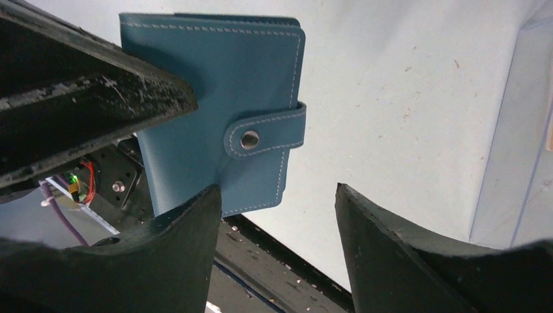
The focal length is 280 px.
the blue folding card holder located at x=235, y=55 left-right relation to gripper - left
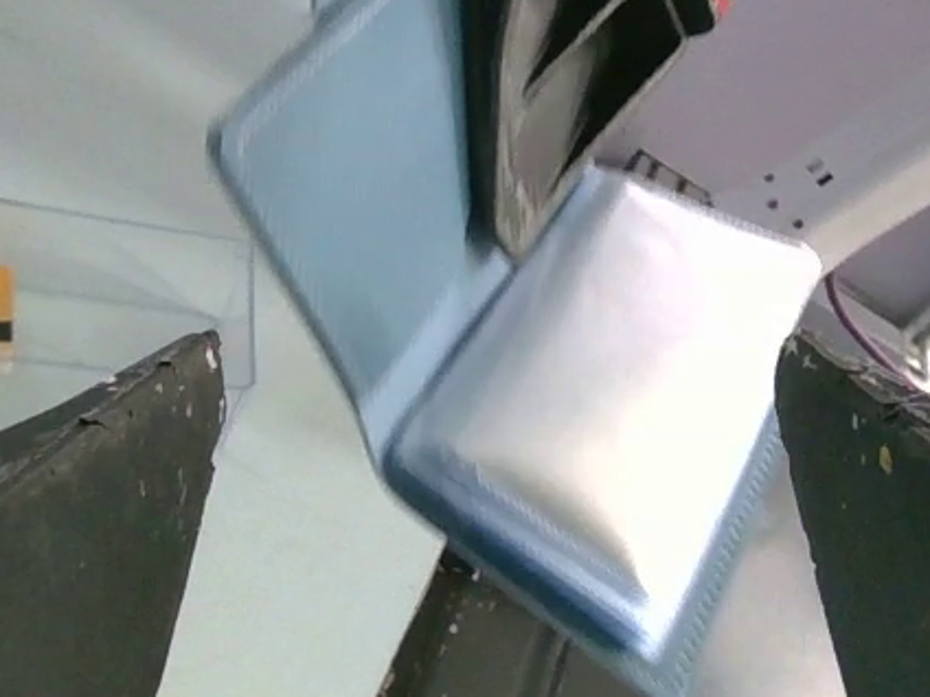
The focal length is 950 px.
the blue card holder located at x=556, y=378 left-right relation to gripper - right
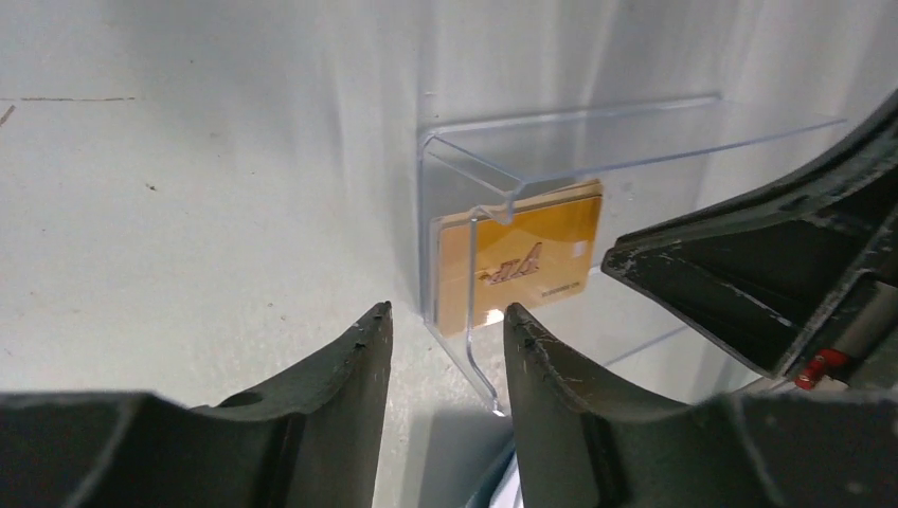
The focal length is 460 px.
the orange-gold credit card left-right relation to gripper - right
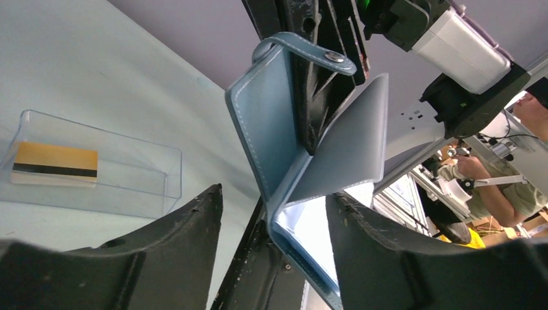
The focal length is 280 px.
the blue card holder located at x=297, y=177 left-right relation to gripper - right
